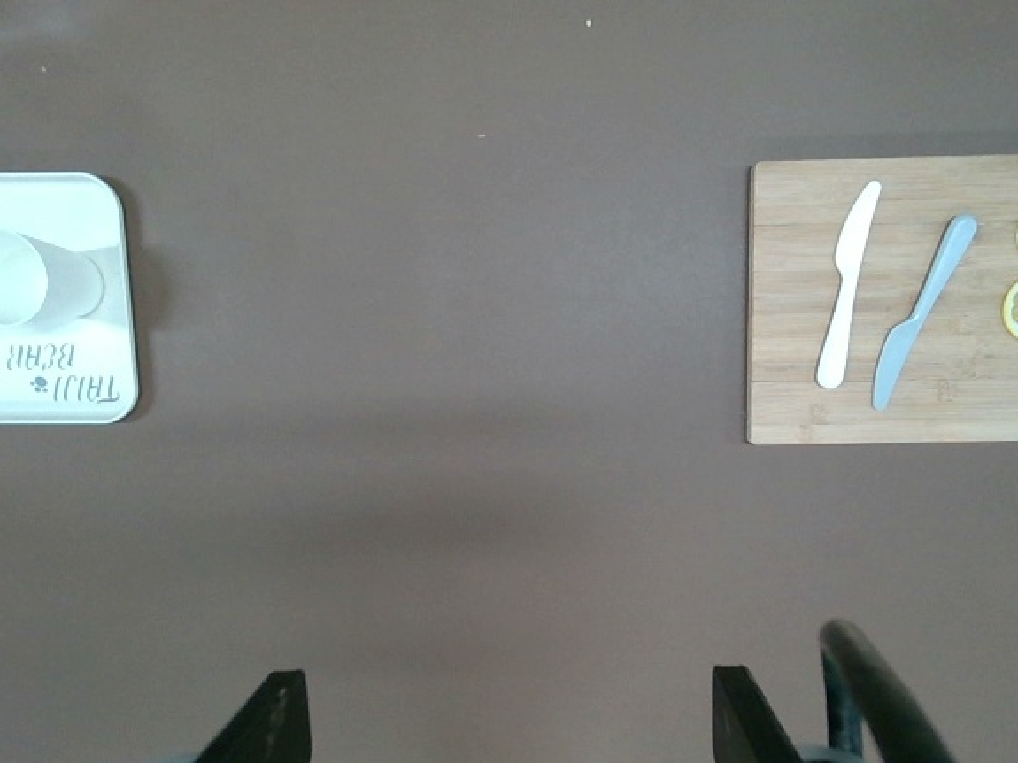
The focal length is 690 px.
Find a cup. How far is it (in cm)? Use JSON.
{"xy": [41, 282], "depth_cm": 56.3}
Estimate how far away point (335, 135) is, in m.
0.586
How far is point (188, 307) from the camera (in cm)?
61.2
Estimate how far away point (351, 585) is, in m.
0.645
